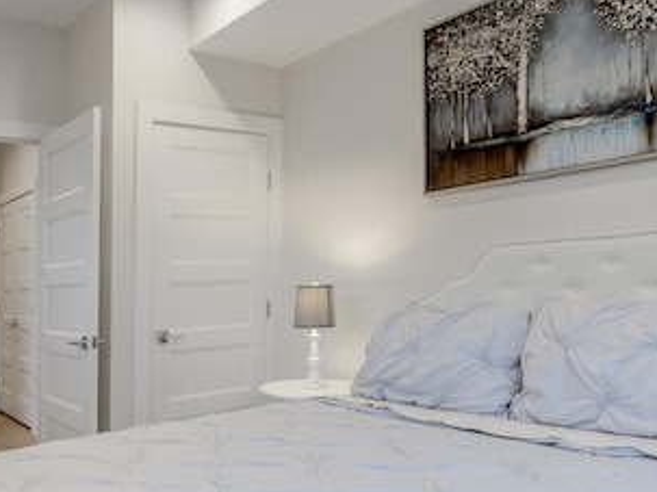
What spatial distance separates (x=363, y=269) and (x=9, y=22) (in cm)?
236

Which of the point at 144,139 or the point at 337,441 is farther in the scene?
the point at 144,139

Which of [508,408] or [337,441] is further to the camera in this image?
[508,408]

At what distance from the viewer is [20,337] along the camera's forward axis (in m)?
5.41

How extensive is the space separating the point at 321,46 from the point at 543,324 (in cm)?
197

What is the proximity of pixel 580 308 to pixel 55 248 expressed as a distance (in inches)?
100

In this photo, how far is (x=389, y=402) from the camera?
248 cm

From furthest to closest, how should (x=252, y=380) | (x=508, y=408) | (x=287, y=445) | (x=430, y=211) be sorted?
(x=252, y=380) → (x=430, y=211) → (x=508, y=408) → (x=287, y=445)

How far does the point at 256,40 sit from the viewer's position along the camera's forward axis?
3459mm

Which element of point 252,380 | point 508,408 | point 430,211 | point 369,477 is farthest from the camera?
point 252,380

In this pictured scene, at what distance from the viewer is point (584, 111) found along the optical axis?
256cm

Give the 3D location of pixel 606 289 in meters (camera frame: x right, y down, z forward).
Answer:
(0.90, 0.15, 2.46)

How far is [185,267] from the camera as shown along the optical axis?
3.44m

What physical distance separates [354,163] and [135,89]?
1.15 meters

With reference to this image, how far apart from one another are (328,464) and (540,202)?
1494 mm

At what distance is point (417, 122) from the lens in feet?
10.4

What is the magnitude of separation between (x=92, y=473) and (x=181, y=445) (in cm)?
32

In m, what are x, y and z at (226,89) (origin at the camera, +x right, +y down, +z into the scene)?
(-0.56, -0.84, 3.67)

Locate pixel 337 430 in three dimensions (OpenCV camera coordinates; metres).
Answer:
(0.02, 0.55, 2.02)

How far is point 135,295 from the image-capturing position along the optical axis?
3.21 meters

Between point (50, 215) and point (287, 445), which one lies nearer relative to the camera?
point (287, 445)

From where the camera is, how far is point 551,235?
2.67 m

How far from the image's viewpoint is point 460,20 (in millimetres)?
2970
